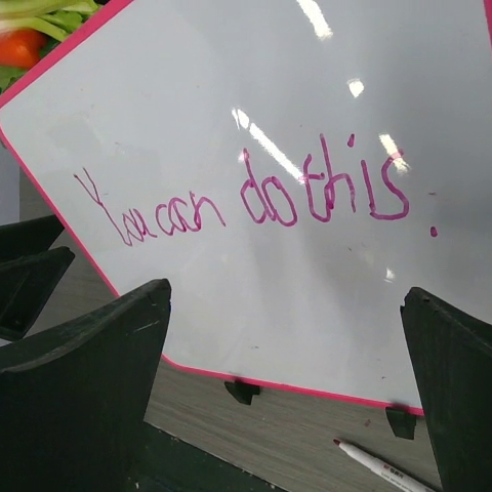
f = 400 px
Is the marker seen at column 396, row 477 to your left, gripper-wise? Nope.
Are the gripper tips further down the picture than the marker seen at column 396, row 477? Nope.
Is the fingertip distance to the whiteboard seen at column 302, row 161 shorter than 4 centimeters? Nope.
